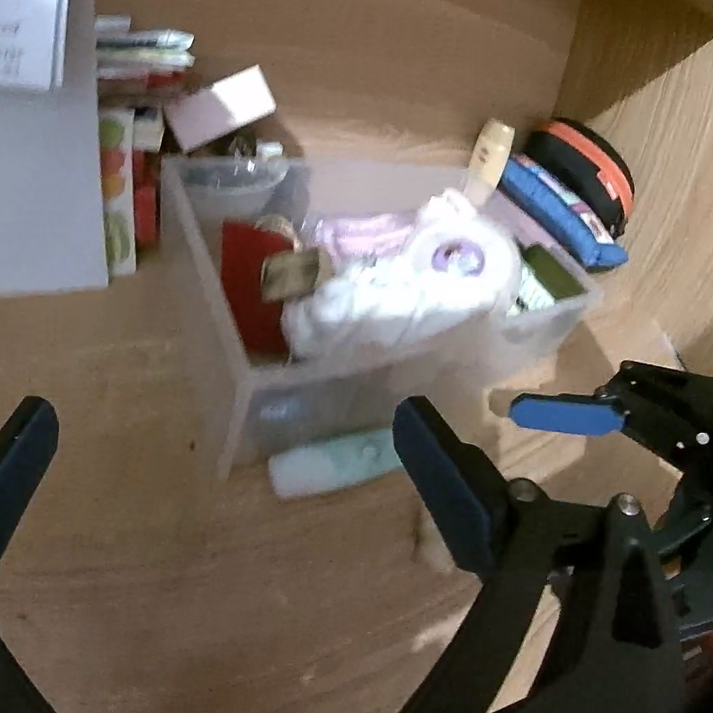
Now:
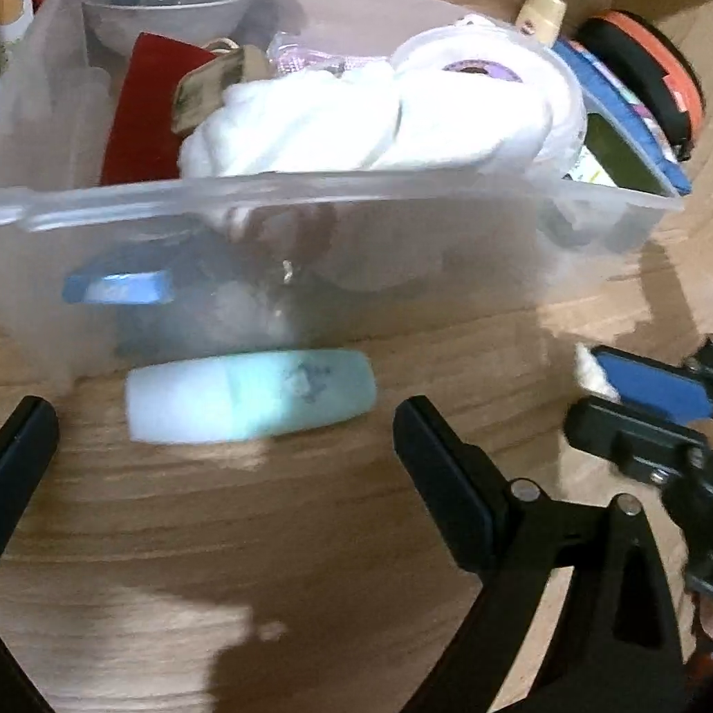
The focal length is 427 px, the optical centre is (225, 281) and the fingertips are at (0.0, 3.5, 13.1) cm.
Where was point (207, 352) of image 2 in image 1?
[306, 441]
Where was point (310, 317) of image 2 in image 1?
[365, 412]
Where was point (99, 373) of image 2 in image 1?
[245, 462]
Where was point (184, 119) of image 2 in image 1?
[272, 292]
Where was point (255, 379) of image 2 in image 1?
[342, 453]
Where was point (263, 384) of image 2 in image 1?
[350, 455]
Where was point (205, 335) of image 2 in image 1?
[310, 430]
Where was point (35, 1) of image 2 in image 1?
[135, 181]
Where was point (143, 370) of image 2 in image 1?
[278, 457]
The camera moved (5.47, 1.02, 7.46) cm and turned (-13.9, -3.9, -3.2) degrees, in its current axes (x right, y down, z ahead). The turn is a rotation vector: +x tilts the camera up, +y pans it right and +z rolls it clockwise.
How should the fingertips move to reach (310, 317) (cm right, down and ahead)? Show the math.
In image 1: (365, 412)
Lens distortion: too large to triangulate
Estimated depth ≈ 11.5 cm
Right of the camera = (x − centre x) × depth ÷ focal length = (310 − 225) × 11.5 ÷ 427 = 2.3 cm
Down from the camera = (y − centre y) × depth ÷ focal length = (317 − 281) × 11.5 ÷ 427 = 1.0 cm
Offset = (right, down, depth) − fingertips = (2.3, 1.0, 11.5) − (0.0, 3.5, 13.1) = (2.3, -2.5, -1.6) cm
Between the fingers? no
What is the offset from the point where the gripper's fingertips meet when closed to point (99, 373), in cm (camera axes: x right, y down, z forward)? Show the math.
In image 1: (245, 462)
Lens distortion: small
Corrected for the turn = (245, 462) rotated by (13.9, 3.9, 3.2) degrees = (265, 351)
Disparity in x = 265 − 99 = 166 px
Pixels from centre = 265 − 225 = 40 px
Depth = (focal length × move right − pixels from centre × move ahead) ÷ disparity = (427 × 5.47 − 40 × 7.46) ÷ 166 = (2335.69 − 298.4) ÷ 166 = 2037.29 ÷ 166 = 12.3 cm
Right of the camera ≈ -3.8 cm
Down from the camera ≈ 2.8 cm
Offset = (right, down, depth) − fingertips = (-3.8, 2.8, 12.3) − (0.0, 3.5, 13.1) = (-3.8, -0.7, -0.8) cm
Between the fingers? maybe
